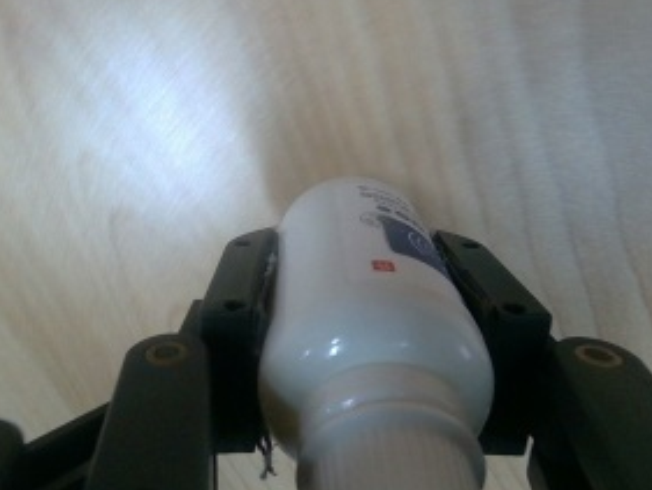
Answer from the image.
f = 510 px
- If you measured from the camera, would the white plastic bottle at (x=367, y=330) or the point at (x=321, y=22) be closer?
- the white plastic bottle at (x=367, y=330)
- camera to the point at (x=302, y=305) distance pls
- 0.072 metres
- Is the point at (x=525, y=105) in excess of 0.2 metres from the lens?
- no
- How far into the scene is the point at (x=407, y=342), counting from the camera?
- 0.067 metres
- Tell me the distance from the viewpoint to the point at (x=546, y=323).
- 0.075 metres
- I need to know: is the point at (x=444, y=166) over 0.2 metres from the camera?
- no
